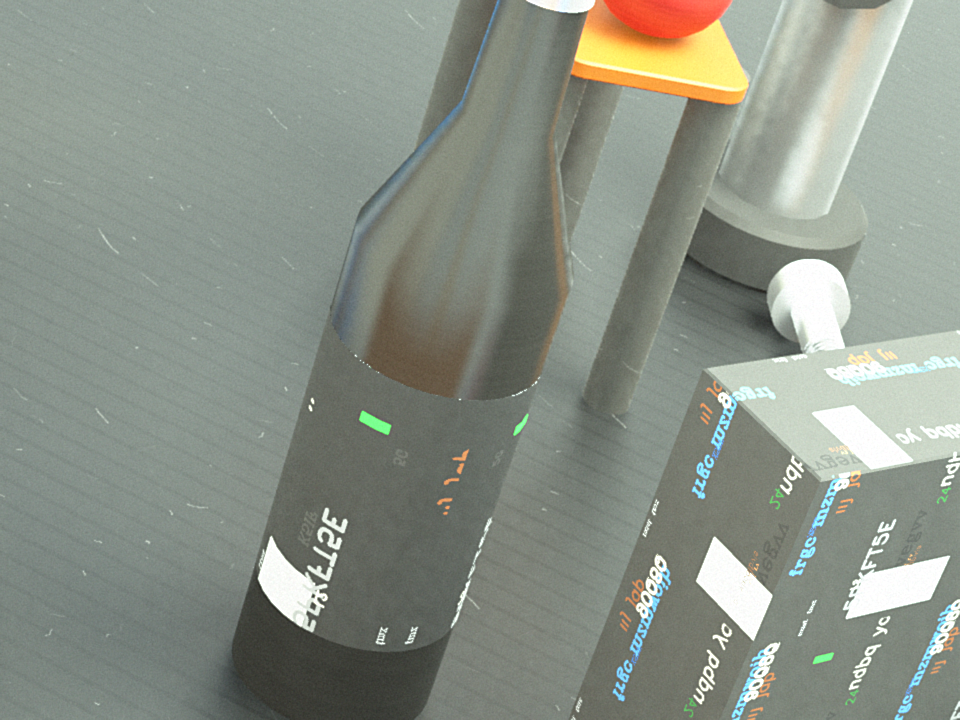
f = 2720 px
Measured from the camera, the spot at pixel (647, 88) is 1110 mm away.
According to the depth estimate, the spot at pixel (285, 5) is 1467 mm from the camera.
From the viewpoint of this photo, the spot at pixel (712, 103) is 1128 mm away.
